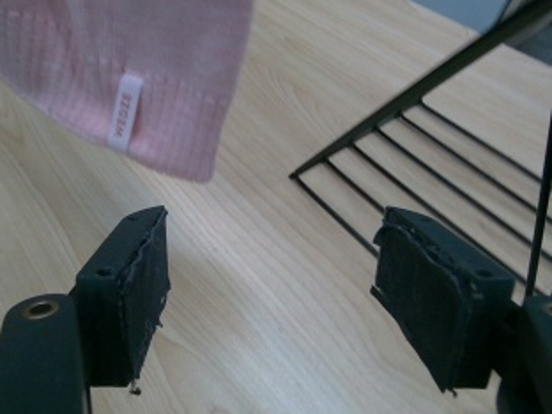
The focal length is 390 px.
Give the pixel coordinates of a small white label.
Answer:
[126,110]

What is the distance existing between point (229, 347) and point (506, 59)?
0.42 meters

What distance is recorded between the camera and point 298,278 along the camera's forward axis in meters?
0.26

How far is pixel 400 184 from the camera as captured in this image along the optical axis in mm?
311

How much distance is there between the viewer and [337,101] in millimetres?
370

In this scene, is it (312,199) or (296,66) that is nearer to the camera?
(312,199)

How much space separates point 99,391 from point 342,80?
338mm

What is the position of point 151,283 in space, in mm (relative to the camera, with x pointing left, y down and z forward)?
(28, 17, 83)

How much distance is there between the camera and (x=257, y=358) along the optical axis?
8.89 inches

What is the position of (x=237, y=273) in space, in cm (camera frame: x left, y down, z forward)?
(2.6, 4.5, 25.6)

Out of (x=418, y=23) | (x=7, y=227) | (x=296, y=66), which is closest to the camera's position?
(x=7, y=227)

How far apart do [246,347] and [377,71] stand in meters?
0.31

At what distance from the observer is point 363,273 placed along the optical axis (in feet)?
0.87

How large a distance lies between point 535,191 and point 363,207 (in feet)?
0.46

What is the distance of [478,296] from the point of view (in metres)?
0.07

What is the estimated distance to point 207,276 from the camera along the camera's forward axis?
0.25 meters

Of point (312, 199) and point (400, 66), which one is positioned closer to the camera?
point (312, 199)

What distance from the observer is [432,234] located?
88 mm
